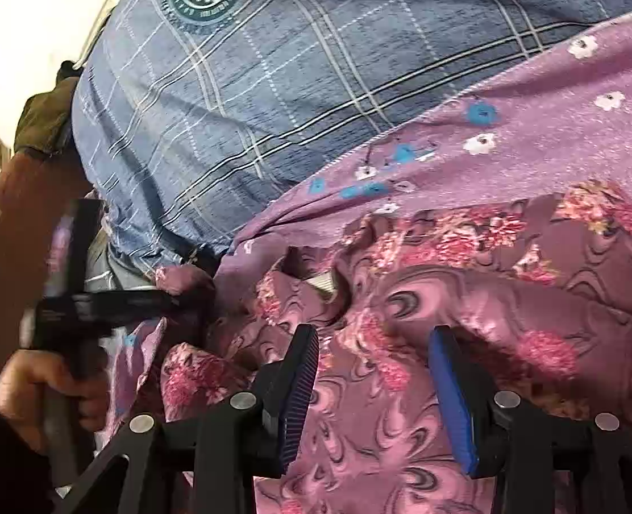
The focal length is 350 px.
the spot at pixel (336, 426) depth	6.6 in.
farther from viewpoint the spot at pixel (518, 340) vs the spot at pixel (544, 33)	The spot at pixel (544, 33).
viewer distance to the spot at pixel (508, 23)	7.4 in.
the spot at pixel (377, 228) camera distance	9.0 in.
the spot at pixel (399, 148) observed depth	10.6 in.
distance camera to the spot at pixel (416, 152)	10.0 in.
